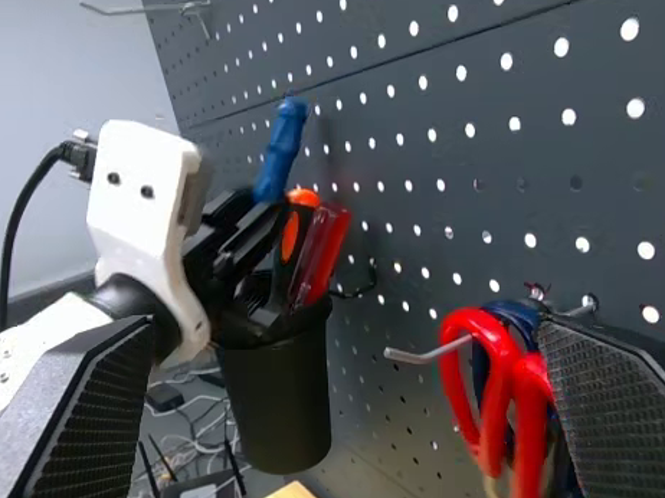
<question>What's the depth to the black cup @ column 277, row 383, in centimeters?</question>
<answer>Approximately 32.6cm.</answer>
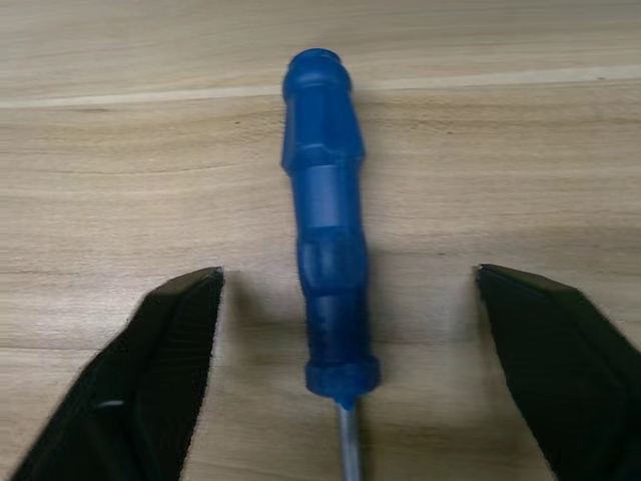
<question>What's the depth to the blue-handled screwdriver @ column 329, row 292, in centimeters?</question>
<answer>Approximately 9.6cm.</answer>
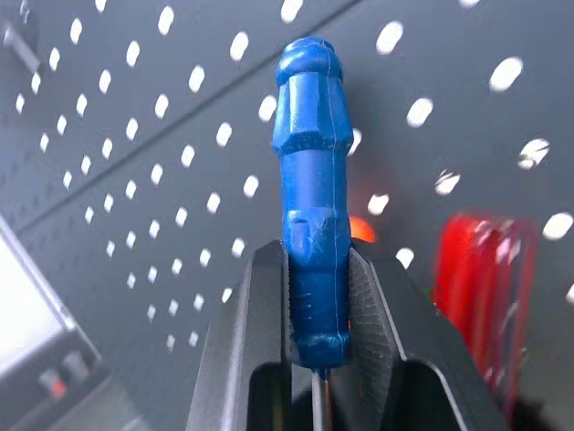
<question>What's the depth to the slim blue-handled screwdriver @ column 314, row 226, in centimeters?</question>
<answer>Approximately 8.9cm.</answer>
